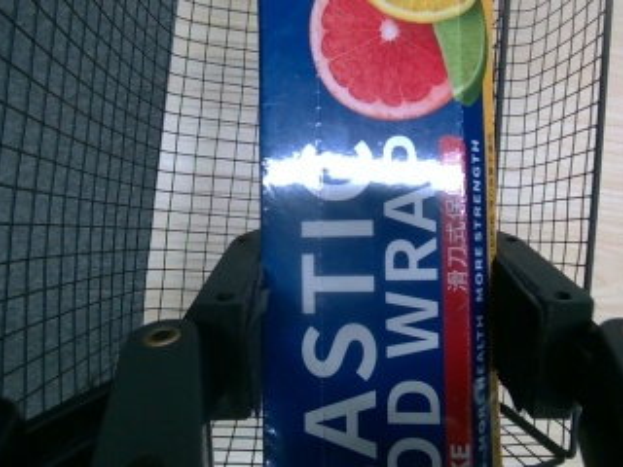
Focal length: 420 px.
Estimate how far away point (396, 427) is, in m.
0.082
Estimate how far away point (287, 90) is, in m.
0.085
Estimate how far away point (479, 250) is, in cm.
8.3
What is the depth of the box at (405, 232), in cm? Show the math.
Real size ≈ 4.5 cm
Edge pixels: (263, 234), (489, 232)
Size in pixels = √((489 − 263)² + (234 − 232)²) = 226 px
Distance = focal length × real size ÷ size in pixels = 420 × 4.5 ÷ 226 = 8.4 cm
